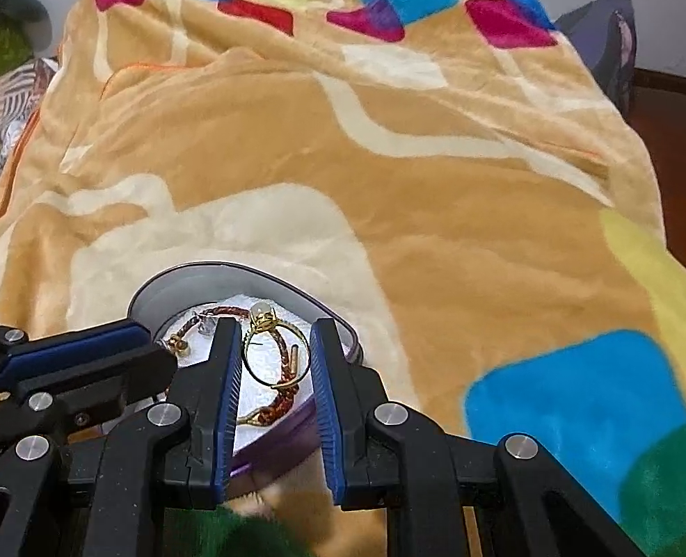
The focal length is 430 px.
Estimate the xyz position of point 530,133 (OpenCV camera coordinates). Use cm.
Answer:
(19.1, -13.5, 38.2)

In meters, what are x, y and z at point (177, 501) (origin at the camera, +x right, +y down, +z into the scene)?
(-0.029, 0.043, 0.068)

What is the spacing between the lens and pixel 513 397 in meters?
0.161

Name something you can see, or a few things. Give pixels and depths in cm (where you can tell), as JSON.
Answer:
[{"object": "tan plush blanket", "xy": [421, 183], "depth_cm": 23.3}, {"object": "thin gold ring", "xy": [275, 355]}]

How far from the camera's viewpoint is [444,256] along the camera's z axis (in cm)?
20.4

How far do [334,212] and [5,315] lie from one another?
203 mm

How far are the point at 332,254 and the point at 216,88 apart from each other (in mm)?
159

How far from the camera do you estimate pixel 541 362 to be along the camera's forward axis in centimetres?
16.7

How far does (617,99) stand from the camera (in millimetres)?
1032

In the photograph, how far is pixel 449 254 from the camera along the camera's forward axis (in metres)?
0.205

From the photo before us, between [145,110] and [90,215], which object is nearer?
[90,215]

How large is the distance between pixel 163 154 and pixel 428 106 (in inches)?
7.28

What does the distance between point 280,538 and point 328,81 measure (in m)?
0.276

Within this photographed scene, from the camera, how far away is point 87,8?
456 mm

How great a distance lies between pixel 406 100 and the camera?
0.281 meters

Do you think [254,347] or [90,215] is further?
[90,215]

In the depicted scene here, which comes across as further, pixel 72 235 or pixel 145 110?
pixel 145 110

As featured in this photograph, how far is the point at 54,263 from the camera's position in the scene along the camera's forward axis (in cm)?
22.1
